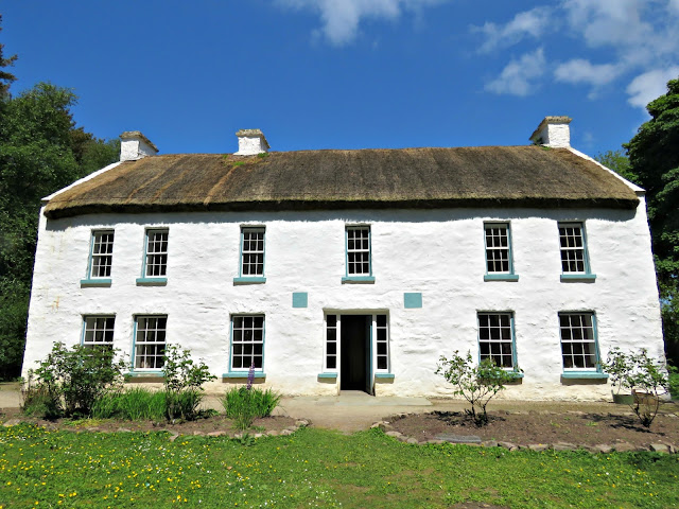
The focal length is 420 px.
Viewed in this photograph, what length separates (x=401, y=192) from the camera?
13461mm

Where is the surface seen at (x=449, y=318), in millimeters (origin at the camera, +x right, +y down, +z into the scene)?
(3303, 1931, 12633)

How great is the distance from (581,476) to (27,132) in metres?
27.3

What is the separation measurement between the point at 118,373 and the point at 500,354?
1040 cm

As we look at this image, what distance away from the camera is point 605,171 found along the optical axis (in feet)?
47.0

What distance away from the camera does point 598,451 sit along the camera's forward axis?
7.09 m

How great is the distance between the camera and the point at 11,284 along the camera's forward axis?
17.9 meters

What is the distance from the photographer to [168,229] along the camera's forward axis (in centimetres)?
1394

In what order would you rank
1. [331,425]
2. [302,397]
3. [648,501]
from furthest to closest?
[302,397]
[331,425]
[648,501]

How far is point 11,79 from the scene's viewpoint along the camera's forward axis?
22.0 m

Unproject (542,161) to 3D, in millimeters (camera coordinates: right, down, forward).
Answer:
(7309, -3340, 15109)

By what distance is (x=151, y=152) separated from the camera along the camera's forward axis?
62.8ft

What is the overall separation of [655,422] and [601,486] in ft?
15.9

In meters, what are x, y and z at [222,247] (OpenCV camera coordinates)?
(-3.79, -0.22, 13.56)

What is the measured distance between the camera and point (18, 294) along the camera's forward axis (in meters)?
17.7

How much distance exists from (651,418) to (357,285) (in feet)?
25.5

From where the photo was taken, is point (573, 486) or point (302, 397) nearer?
point (573, 486)

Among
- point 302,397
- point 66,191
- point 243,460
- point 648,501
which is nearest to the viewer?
point 648,501

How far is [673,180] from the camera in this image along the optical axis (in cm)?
1725

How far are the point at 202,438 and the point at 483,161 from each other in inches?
508

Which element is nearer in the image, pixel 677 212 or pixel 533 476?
pixel 533 476

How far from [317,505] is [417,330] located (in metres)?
8.07

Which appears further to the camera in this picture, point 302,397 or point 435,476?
point 302,397
